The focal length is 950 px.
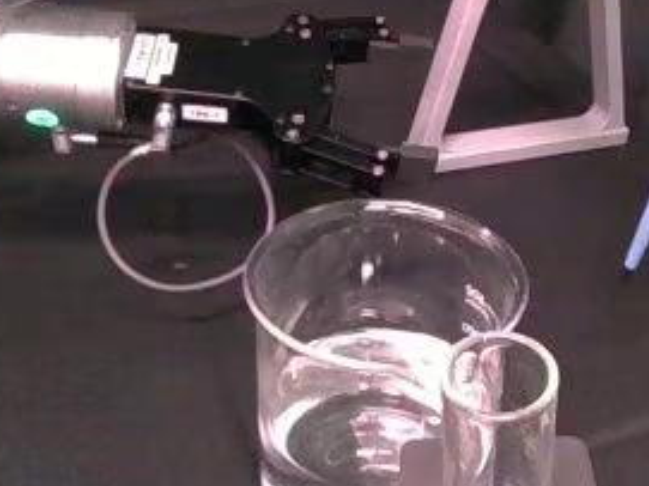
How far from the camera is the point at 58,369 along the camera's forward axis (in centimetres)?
46.1

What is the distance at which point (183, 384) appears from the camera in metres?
0.453

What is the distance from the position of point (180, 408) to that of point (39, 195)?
206 mm

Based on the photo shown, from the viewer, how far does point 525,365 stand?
5.40 inches

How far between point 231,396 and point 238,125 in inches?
4.99

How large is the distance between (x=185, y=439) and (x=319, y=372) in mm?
153

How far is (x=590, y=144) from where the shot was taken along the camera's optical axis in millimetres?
654

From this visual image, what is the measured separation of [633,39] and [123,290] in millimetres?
696

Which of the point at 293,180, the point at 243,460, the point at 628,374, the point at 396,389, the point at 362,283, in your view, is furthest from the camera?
the point at 293,180

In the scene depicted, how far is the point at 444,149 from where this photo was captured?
2.045 ft

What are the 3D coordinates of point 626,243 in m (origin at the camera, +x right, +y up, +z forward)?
(0.183, 0.000, 0.558)

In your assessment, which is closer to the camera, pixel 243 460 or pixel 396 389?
pixel 396 389

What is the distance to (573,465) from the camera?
0.147 metres

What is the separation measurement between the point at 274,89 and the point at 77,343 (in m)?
0.156

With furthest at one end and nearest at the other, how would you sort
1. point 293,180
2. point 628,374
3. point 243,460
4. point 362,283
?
point 293,180 → point 628,374 → point 243,460 → point 362,283

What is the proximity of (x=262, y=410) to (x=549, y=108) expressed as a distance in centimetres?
45.1

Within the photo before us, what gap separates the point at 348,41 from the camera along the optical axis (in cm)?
48.5

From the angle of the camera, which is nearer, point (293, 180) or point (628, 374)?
point (628, 374)

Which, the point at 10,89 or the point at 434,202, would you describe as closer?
the point at 10,89

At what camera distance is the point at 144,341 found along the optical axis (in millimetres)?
478

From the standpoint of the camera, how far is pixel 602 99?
64.8cm

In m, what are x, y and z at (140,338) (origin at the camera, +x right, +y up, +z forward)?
(-0.089, -0.046, 0.479)

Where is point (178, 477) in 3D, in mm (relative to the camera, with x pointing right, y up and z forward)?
(-59, -96, 408)
